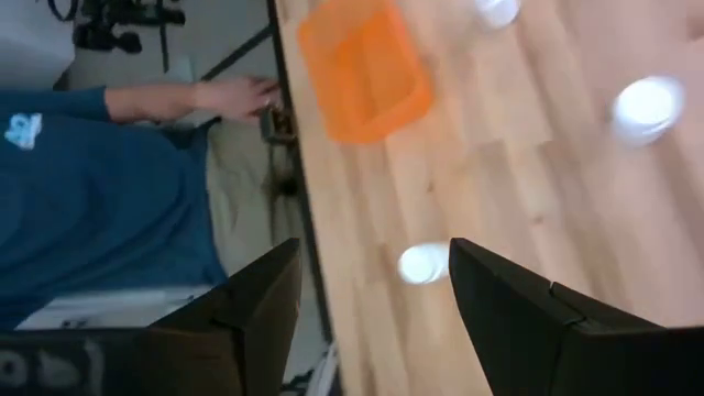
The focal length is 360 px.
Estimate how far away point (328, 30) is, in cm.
49.7
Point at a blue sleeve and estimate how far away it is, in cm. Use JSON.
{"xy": [83, 103], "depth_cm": 65.0}
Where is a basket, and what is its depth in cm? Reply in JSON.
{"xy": [363, 66], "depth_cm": 49.2}
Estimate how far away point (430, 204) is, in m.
0.429
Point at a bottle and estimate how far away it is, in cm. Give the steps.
Location: (424, 263)
Endpoints: (423, 244), (423, 284)
Size in pixels = 284 − 244 = 40 px
Physical size ≈ 3.9 cm
Distance from the camera = focal length × physical size / size in pixels = 360 × 3.9 / 40 = 35.1 cm
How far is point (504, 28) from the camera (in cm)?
39.0
